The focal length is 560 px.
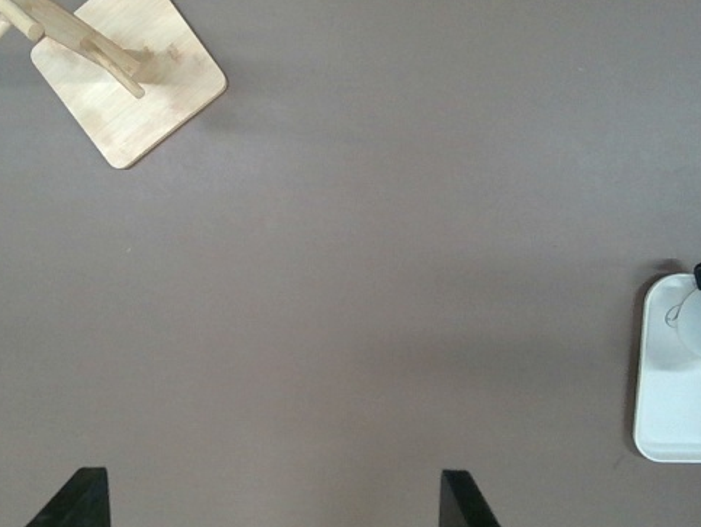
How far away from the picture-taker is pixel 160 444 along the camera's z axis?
2.155 ft

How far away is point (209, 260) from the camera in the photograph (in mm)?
634

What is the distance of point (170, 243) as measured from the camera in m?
0.631

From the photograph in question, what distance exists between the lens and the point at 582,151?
633 millimetres

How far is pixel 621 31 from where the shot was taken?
2.035 ft

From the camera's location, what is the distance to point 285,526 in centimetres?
67.2

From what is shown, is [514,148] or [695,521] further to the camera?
[695,521]

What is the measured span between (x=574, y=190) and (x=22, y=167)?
61.8 cm

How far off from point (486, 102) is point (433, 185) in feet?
0.340

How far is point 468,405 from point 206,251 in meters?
0.352

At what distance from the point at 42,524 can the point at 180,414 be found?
571 mm

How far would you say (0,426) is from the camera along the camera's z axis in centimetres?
64.9

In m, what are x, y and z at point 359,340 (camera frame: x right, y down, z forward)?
(0.009, 0.089, 0.650)

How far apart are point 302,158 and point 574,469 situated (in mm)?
483

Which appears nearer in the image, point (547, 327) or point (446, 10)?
point (446, 10)

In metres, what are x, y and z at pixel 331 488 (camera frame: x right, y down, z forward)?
(-0.023, 0.272, 0.669)

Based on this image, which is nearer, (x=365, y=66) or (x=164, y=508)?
(x=365, y=66)

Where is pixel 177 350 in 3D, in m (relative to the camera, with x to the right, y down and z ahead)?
(-0.203, 0.102, 0.645)

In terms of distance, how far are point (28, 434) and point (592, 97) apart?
0.759m

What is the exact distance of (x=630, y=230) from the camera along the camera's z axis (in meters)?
0.645

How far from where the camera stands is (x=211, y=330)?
0.643m
